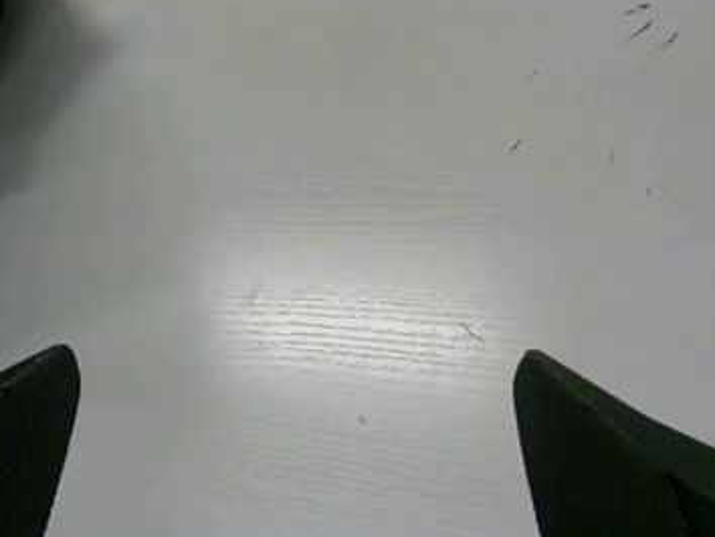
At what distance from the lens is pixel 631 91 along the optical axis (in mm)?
386

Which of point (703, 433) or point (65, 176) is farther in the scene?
point (65, 176)

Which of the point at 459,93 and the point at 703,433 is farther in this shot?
the point at 459,93

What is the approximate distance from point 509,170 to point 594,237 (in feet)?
0.175

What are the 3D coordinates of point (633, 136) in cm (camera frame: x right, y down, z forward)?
(13.2, -6.3, 38.4)

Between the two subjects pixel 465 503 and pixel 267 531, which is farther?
pixel 267 531

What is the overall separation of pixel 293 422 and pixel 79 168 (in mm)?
215

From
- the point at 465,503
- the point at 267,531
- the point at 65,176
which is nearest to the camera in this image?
the point at 465,503

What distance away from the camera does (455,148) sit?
1.354ft

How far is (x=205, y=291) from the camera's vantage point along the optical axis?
0.451 meters

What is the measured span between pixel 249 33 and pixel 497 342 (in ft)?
0.757

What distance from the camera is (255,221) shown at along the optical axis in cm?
44.6

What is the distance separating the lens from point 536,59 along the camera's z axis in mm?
404

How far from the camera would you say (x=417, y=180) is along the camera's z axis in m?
0.417

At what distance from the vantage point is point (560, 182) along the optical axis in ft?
1.287

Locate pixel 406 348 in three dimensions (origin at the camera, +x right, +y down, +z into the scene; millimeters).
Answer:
(25, 41, 407)

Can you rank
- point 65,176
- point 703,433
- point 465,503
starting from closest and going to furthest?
point 703,433
point 465,503
point 65,176

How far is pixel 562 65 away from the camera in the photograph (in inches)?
15.72

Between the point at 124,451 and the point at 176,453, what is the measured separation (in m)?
0.036

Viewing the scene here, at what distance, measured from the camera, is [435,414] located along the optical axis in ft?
1.306

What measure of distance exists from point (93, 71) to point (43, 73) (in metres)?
0.042

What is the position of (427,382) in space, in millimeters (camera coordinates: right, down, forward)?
(35, 57, 402)

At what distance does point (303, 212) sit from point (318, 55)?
9.1 cm
